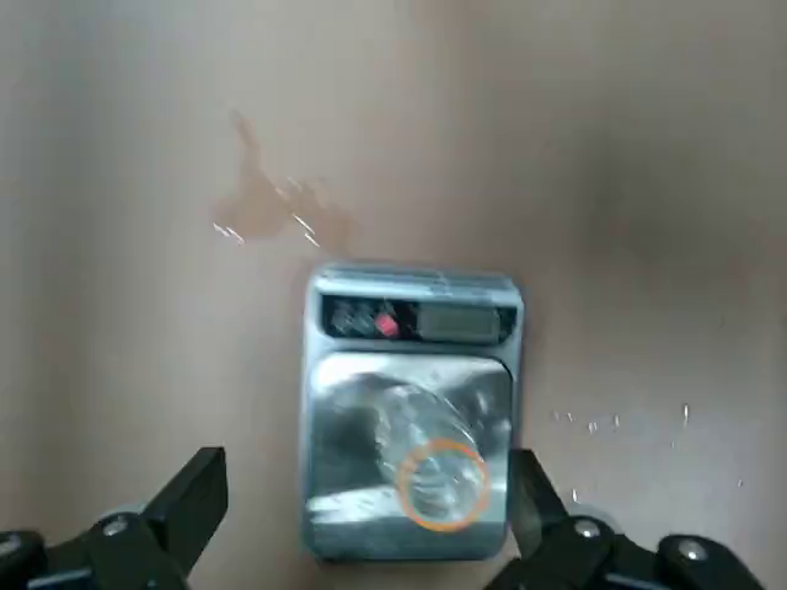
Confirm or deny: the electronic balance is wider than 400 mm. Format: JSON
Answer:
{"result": false}
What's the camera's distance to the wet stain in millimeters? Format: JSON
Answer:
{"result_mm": 351}
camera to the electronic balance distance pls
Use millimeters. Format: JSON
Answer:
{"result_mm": 337}
